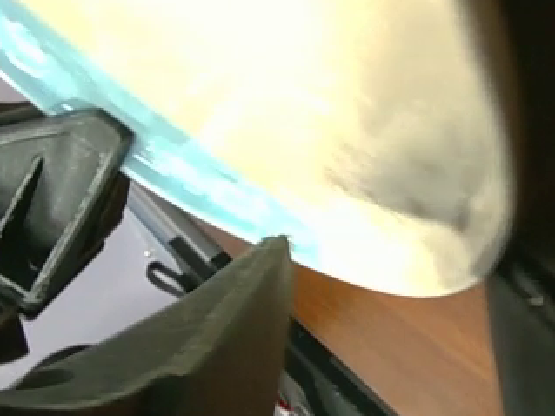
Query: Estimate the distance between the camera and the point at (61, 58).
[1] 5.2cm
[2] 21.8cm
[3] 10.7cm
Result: 2
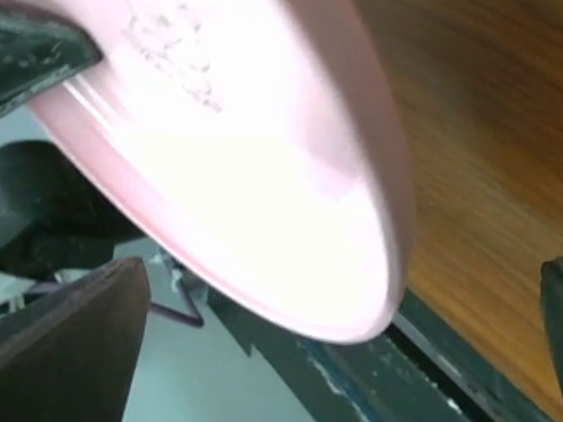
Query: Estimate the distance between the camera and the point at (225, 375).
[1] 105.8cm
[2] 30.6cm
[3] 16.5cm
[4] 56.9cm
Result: 4
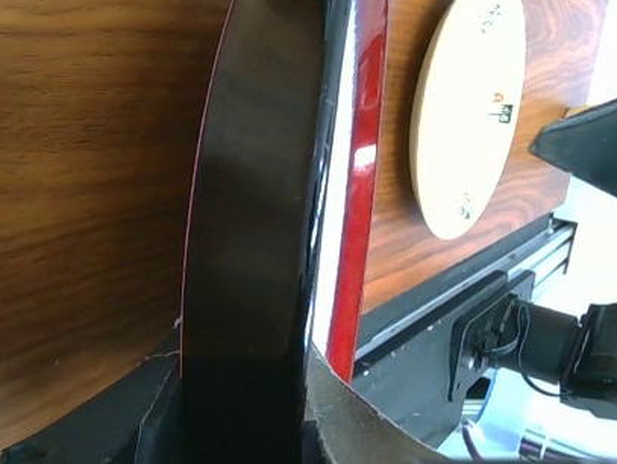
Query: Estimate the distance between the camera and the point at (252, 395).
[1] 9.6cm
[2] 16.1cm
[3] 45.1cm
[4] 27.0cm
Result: 1
